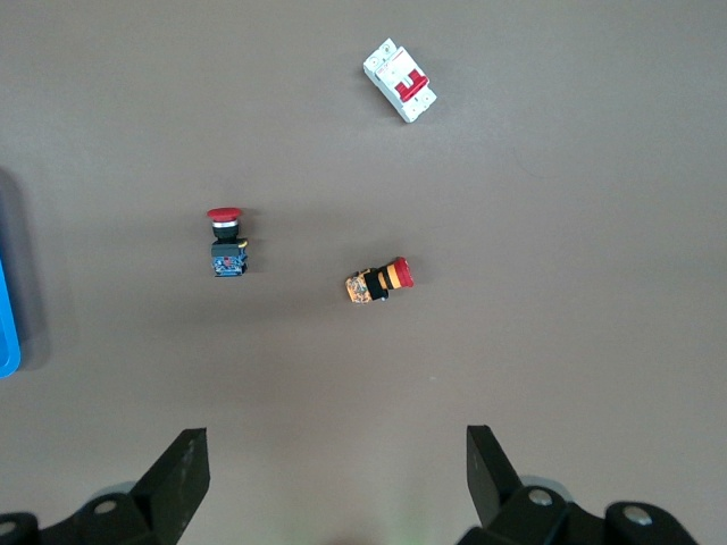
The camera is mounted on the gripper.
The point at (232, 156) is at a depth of 51.0 cm.
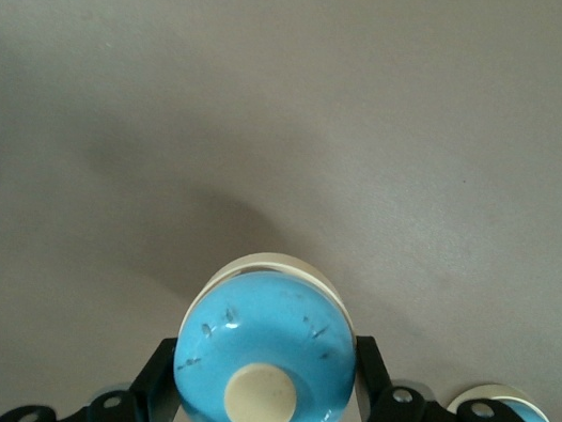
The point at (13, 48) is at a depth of 23.0 cm.
